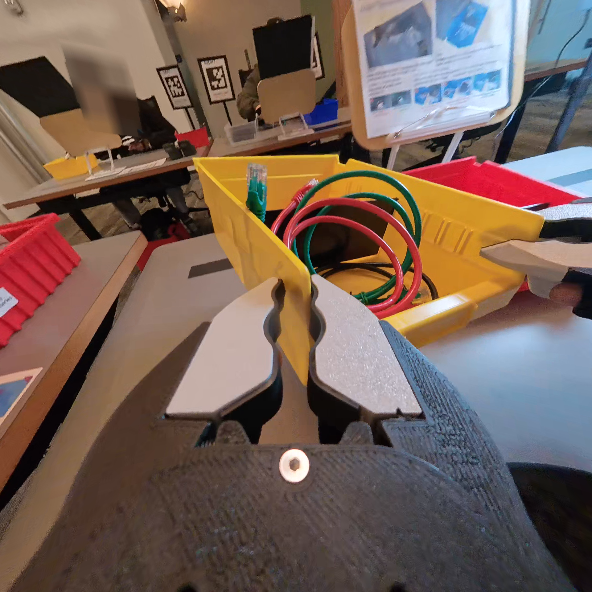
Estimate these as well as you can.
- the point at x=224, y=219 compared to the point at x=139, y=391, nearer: point at x=139, y=391
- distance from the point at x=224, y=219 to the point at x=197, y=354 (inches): 7.3
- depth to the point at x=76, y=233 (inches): 118.2
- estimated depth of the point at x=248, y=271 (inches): 8.4
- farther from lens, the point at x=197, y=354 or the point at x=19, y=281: point at x=19, y=281
